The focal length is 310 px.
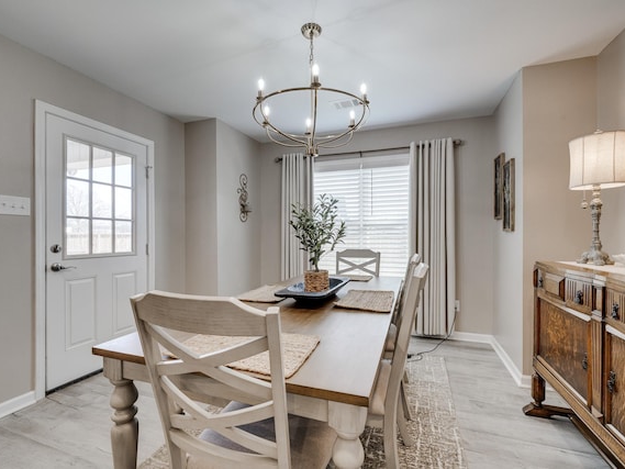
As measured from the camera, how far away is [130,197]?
303 centimetres

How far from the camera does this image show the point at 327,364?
38.6 inches

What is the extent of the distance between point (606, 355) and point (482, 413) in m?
1.03

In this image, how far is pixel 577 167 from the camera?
1682 mm

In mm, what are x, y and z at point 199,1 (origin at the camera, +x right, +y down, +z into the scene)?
(-632, -1304, 1757)

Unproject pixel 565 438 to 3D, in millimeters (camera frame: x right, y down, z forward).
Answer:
(1451, 1172, 1751)

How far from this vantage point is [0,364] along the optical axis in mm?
2065

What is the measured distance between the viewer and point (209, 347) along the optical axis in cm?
108

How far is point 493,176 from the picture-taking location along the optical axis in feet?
10.7

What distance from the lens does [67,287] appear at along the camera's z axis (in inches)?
97.1

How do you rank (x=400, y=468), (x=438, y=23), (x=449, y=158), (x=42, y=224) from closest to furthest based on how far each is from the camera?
(x=400, y=468), (x=438, y=23), (x=42, y=224), (x=449, y=158)

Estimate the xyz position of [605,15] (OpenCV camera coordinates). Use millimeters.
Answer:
(1760, -1312, 1824)

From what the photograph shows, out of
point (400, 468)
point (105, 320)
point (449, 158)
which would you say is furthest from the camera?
point (449, 158)

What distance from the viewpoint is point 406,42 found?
2112 millimetres

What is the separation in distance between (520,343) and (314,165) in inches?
115

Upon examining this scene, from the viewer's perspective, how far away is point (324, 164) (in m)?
4.06

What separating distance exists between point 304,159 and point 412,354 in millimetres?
2623

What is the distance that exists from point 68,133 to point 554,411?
397cm

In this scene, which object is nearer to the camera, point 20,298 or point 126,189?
point 20,298

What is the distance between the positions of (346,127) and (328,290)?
8.72 feet

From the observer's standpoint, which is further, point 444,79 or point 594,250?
point 444,79

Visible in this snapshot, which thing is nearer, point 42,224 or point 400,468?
point 400,468

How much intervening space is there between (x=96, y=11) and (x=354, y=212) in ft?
9.72
